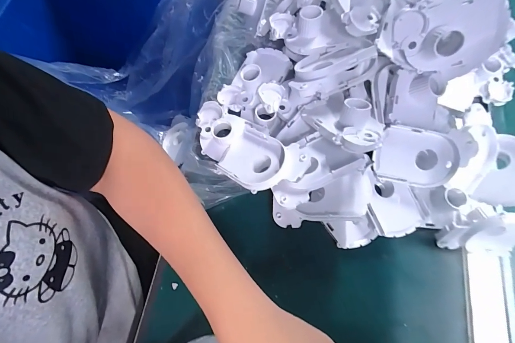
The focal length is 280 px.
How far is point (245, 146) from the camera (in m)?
0.312
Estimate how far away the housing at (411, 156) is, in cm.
31.0
